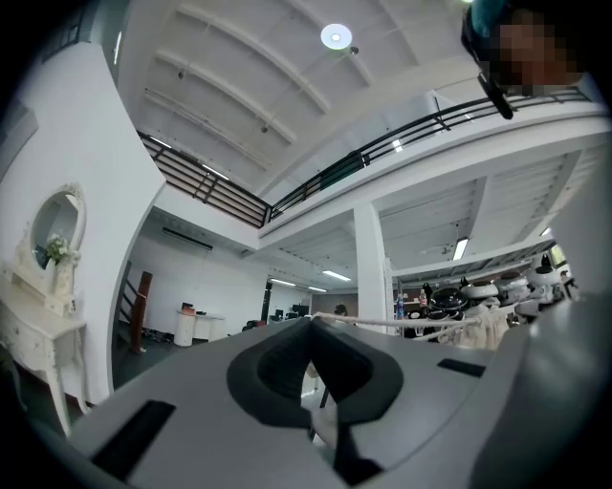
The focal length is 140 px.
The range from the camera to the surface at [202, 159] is 4.25 m.
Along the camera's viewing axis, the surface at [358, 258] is 1.35 m out.
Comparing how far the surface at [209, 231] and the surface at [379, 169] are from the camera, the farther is the surface at [209, 231].
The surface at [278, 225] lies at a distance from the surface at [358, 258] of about 1.71 m.
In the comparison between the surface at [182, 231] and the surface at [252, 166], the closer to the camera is the surface at [182, 231].
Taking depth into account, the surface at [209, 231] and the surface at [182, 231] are 1.13 m apart.
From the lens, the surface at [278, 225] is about 2.62 m away.
